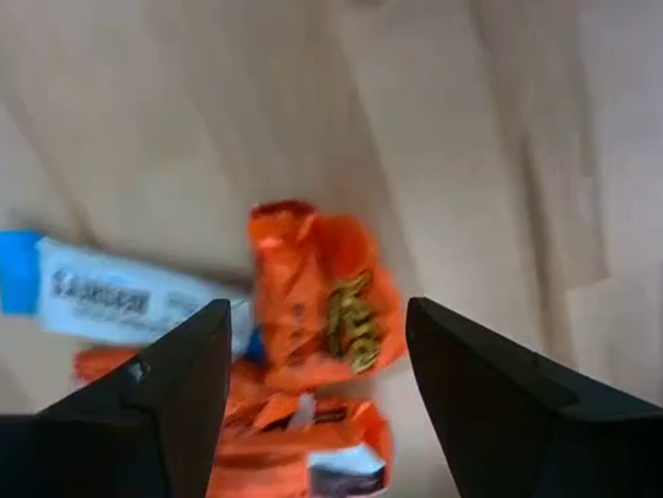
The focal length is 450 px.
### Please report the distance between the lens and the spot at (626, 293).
6.3 inches

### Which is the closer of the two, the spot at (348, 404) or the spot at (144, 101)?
The spot at (144, 101)

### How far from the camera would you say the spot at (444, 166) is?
5.3 inches

